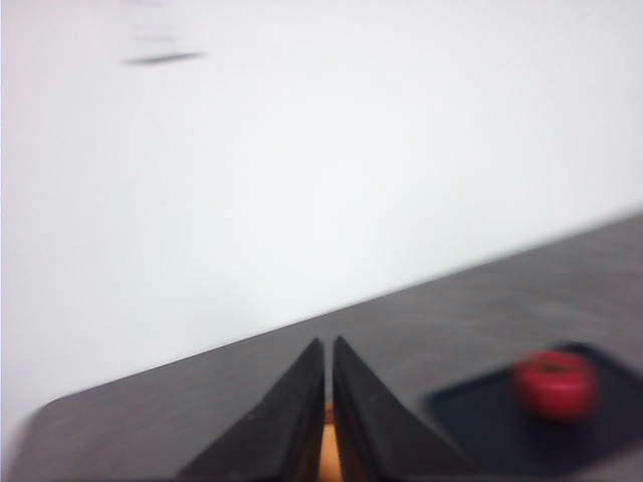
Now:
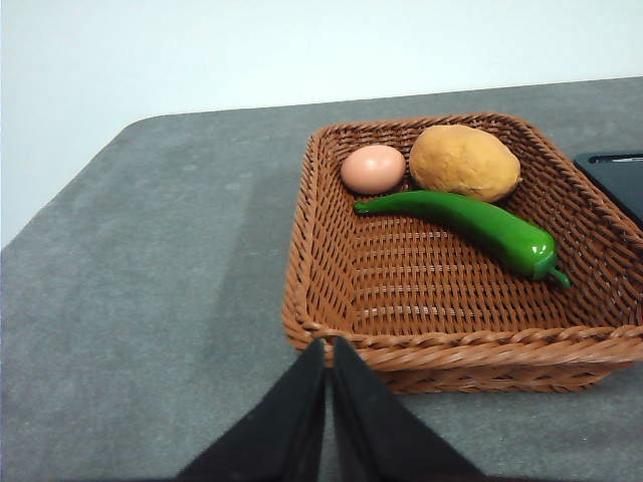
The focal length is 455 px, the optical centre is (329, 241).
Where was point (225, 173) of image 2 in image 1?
out of view
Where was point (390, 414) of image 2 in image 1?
on the gripper
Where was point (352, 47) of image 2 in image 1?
[205, 310]
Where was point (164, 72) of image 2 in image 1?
[23, 374]
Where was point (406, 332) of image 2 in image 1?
out of view
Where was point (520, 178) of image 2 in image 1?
hidden
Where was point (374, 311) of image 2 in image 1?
out of view
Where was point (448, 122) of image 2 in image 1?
hidden
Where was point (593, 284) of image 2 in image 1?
out of view
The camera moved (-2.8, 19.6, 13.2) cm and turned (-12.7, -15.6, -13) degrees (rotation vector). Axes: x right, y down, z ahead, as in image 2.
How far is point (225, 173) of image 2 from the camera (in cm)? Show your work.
In image 1: out of view, so can't triangulate
Depth ≈ 50.6 cm
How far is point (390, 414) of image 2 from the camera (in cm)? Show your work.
In image 1: it moves with the camera, so can't triangulate
Depth ≈ 8.3 cm
